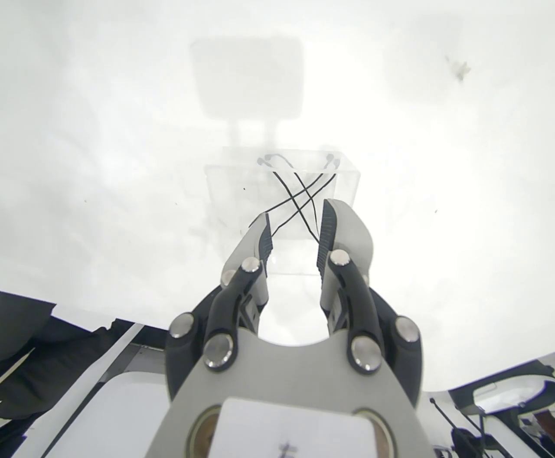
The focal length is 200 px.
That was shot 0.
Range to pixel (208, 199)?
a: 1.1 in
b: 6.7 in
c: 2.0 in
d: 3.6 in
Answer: b
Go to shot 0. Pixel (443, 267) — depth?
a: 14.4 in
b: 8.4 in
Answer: b
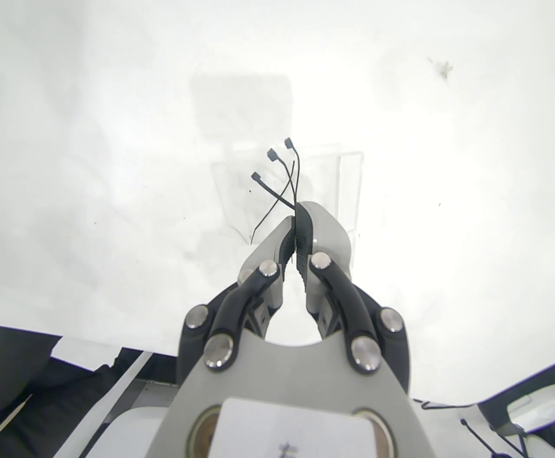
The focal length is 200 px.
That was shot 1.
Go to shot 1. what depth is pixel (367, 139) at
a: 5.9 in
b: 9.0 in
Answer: a
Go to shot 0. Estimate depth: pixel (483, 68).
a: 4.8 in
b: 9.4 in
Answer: a
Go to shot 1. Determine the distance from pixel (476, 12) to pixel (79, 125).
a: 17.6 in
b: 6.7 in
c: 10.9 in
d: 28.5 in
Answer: c
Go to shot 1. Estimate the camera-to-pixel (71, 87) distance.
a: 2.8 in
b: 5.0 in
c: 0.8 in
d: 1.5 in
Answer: b
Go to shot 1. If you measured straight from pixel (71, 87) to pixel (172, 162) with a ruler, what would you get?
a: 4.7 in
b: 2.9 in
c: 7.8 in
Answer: b
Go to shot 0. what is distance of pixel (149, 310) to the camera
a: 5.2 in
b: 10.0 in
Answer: b
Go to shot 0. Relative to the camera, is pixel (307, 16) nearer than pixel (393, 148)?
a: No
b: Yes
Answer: b
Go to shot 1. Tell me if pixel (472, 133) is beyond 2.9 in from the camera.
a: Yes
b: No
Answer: a
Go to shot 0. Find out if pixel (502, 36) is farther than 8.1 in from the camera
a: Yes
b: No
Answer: b
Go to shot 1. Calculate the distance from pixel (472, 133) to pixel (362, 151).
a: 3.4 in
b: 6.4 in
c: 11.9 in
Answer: a
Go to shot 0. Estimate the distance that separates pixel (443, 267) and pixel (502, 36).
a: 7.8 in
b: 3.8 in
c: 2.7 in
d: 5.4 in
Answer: a
